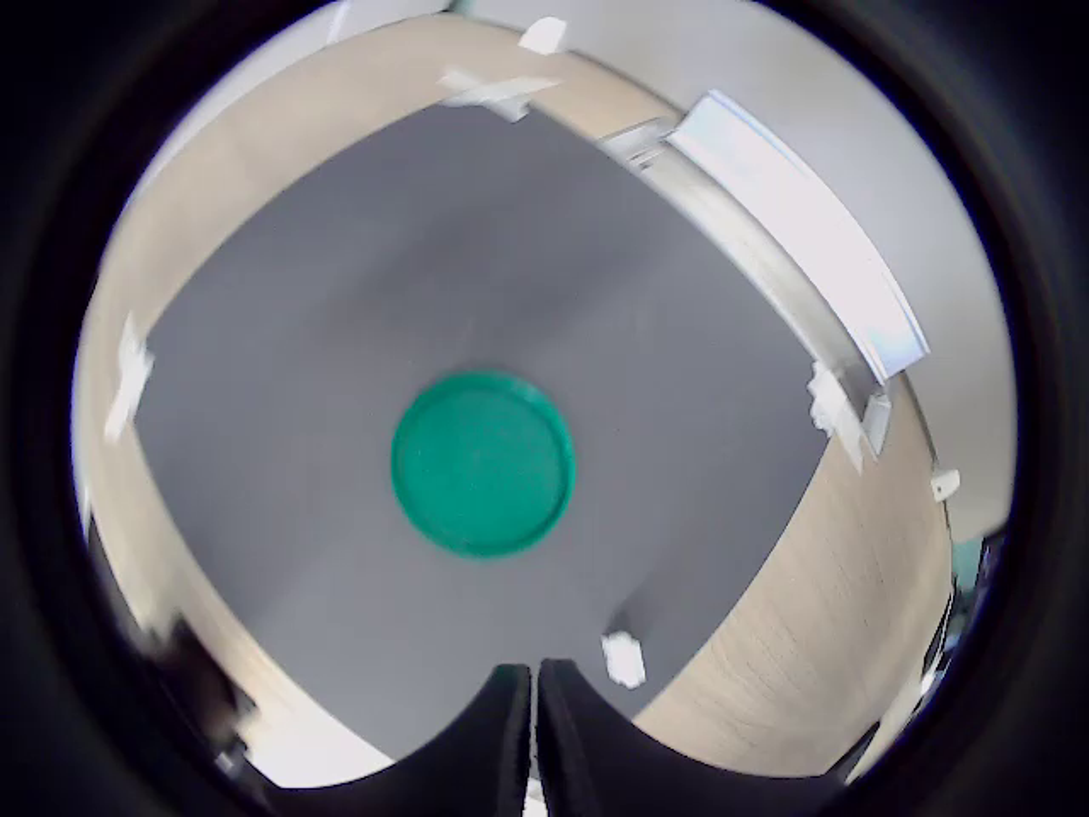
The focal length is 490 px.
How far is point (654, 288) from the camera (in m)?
0.271
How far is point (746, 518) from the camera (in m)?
0.254
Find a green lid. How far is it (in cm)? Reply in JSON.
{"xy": [482, 443], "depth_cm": 22.2}
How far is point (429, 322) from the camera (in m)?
0.231
